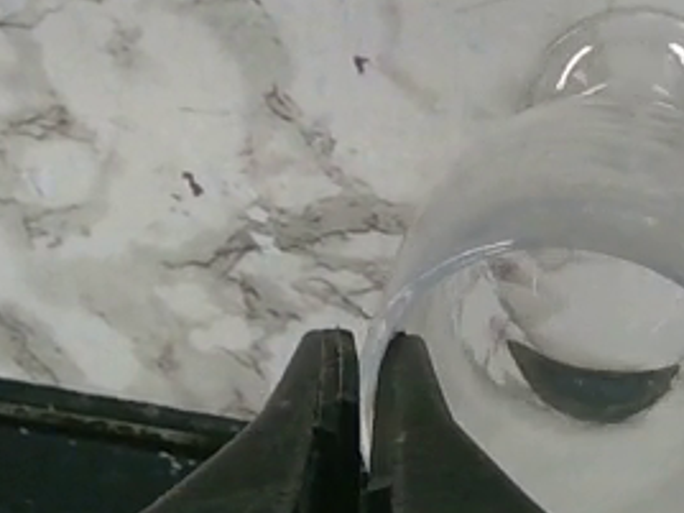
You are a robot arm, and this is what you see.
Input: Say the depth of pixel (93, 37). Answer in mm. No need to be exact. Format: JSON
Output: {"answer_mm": 352}
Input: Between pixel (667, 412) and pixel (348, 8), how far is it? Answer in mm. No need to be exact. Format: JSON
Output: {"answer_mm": 196}
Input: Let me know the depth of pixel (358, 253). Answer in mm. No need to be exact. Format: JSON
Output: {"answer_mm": 342}
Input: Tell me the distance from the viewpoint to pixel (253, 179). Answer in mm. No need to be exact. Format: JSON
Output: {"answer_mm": 348}
